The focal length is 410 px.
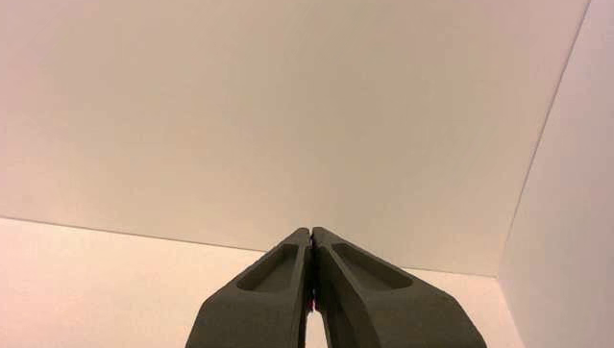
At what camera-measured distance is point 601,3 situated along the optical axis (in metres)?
0.476

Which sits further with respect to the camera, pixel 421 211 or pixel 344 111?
pixel 421 211

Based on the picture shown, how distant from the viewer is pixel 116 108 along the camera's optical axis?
1.968 ft

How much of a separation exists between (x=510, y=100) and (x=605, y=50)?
11.5 cm

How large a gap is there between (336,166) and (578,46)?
34.0 cm

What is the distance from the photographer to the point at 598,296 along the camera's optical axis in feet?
1.455

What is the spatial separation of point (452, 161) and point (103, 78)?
520 mm

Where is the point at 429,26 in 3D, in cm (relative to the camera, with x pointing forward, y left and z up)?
(51.5, -15.2, 18.5)

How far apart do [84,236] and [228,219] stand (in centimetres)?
25.4

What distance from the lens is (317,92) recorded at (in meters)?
0.565

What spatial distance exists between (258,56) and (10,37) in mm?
365

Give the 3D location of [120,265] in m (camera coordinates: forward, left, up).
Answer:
(0.621, 0.289, -0.143)

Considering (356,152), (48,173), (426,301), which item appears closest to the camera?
(426,301)

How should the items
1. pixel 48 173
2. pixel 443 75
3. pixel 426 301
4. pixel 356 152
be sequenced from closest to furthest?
pixel 426 301 < pixel 443 75 < pixel 356 152 < pixel 48 173

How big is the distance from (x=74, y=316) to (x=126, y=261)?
11.6 centimetres

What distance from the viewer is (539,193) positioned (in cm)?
57.3

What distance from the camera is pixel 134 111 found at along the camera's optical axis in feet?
1.970

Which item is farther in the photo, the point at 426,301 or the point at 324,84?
the point at 324,84

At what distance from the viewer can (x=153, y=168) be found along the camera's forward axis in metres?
0.642

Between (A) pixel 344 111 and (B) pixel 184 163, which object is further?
(B) pixel 184 163

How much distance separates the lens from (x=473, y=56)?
0.529 m

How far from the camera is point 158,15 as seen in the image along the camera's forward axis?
531 mm

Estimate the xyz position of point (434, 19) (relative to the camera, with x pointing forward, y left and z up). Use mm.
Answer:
(511, -158, 192)
